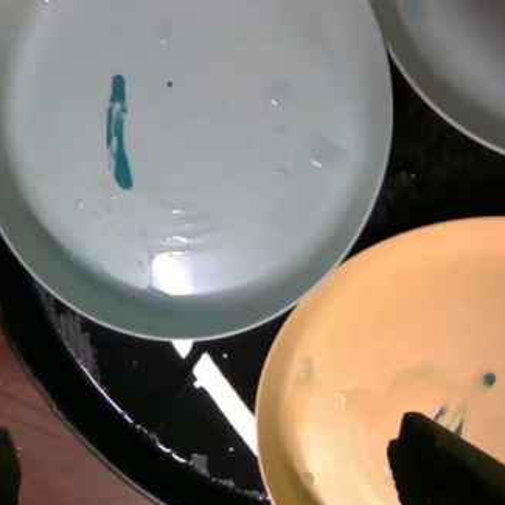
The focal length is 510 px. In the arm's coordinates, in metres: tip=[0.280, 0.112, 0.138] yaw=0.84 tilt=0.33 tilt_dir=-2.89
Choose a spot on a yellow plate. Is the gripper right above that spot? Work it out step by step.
Yellow plate: pixel (502, 325)
Where the gripper would land: (280, 286)
Gap right in the picture ≈ 0.090 m
Gap up in the picture ≈ -0.011 m
Picture right, in the arm's axes = (cos(yaw), sin(yaw)) = (cos(0.84), sin(0.84)) = (0.667, 0.745)
Picture up, in the arm's axes = (-sin(yaw), cos(yaw)) = (-0.745, 0.667)
Move = gap right × picture right + gap up × picture up = 0.090 × (0.667, 0.745) + (-0.011) × (-0.745, 0.667) = (0.068, 0.060) m
Target = tip + move = (0.280, 0.112) + (0.068, 0.060) = (0.348, 0.172) m
Distance to move = √(0.068² + 0.060²) = 0.091 m
Lined up (within 0.02 m)? 0.091 ≥ 0.02, so no
